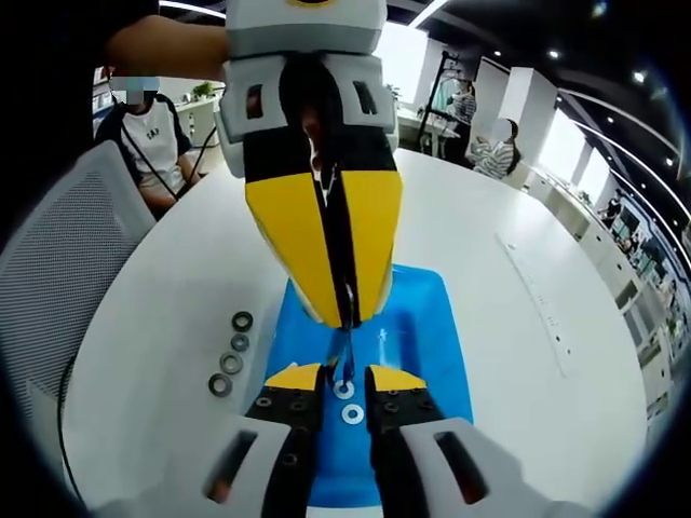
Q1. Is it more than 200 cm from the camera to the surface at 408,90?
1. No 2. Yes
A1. 2.

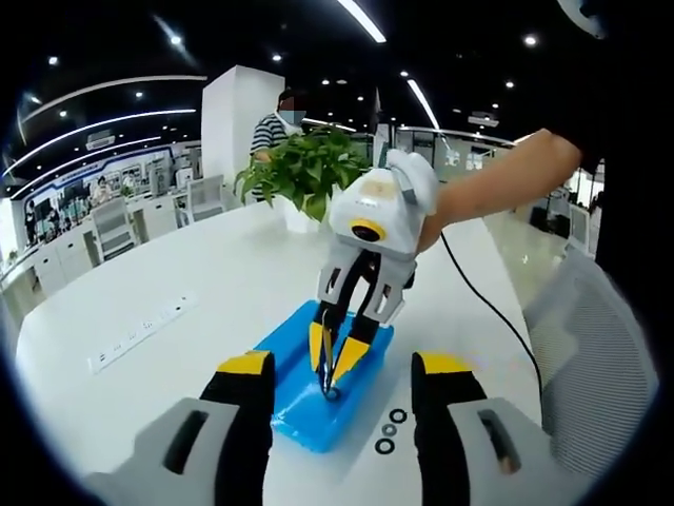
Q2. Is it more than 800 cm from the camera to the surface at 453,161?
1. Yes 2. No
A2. 2.

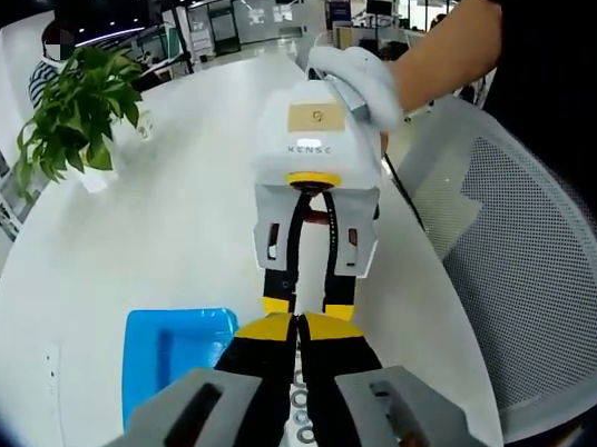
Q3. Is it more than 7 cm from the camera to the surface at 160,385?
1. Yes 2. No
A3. 1.

